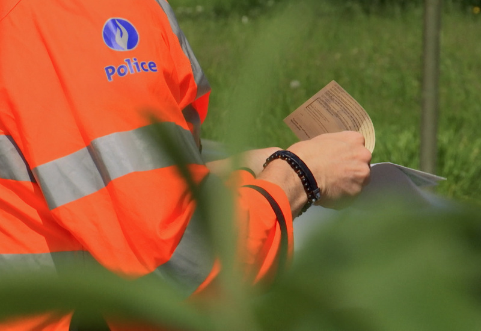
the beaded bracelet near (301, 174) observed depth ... 1192mm
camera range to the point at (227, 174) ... 574mm
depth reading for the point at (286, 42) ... 553mm
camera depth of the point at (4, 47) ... 1047mm
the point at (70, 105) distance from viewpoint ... 1038mm
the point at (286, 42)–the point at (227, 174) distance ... 84mm
